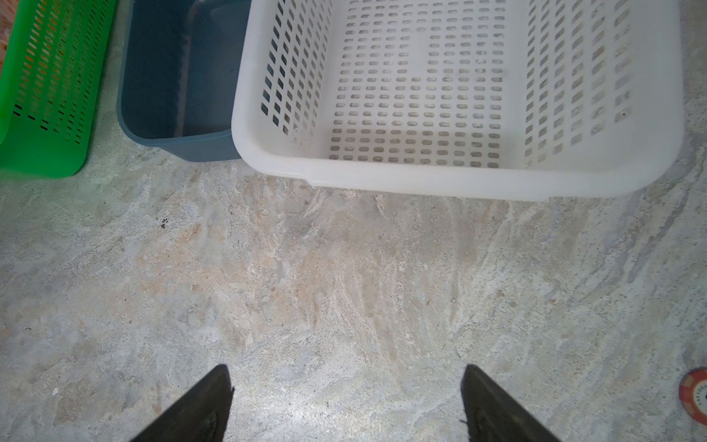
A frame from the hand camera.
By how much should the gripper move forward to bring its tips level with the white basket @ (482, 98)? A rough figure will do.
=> 9 in
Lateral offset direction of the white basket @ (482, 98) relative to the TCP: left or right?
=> Right
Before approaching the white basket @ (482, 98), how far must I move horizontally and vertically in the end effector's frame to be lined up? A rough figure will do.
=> 6 in right, then 4 in up
